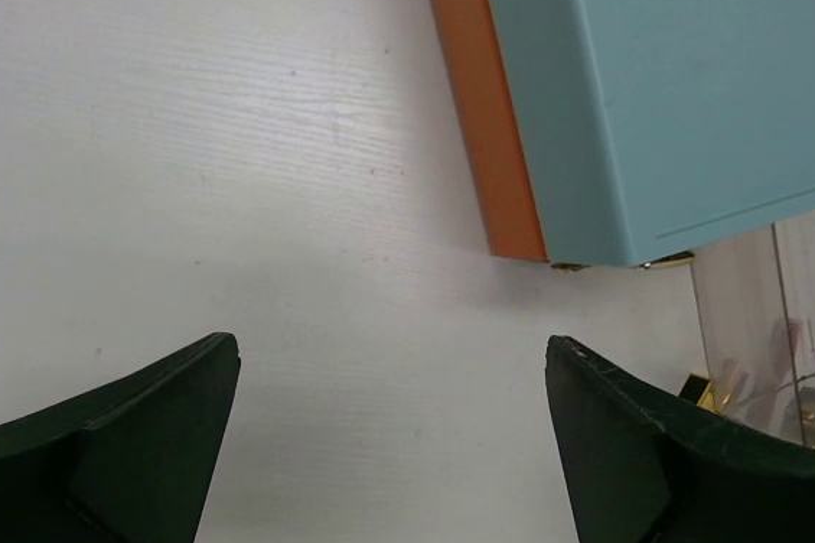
Input: If the hand keeps moving straight where it points, how far until the fingertips are level with the teal drawer box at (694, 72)? Tell me briefly.
Output: Approx. 13.5 centimeters.
Input: how far left or right do the fingers have to go to be in line with the teal drawer box
Tell me briefly.
Output: It comes to 12.3 centimeters right.
